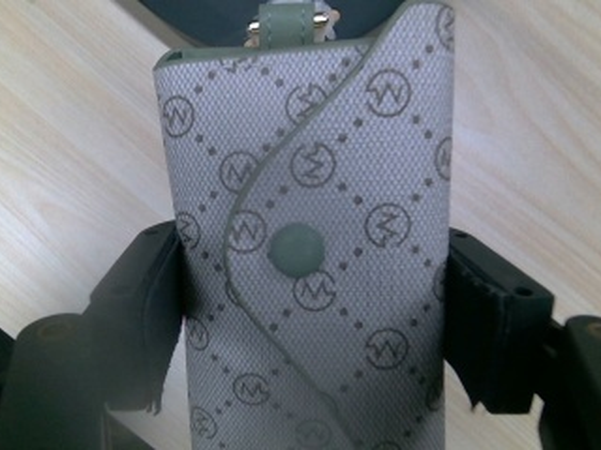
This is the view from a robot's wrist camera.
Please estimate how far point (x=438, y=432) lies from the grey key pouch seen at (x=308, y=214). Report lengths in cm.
roughly 5.5 cm
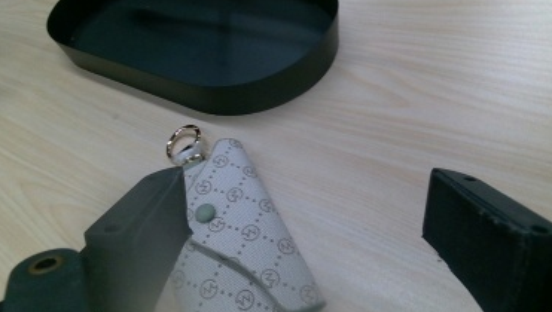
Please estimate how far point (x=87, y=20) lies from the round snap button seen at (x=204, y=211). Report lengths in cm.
roughly 31.2 cm
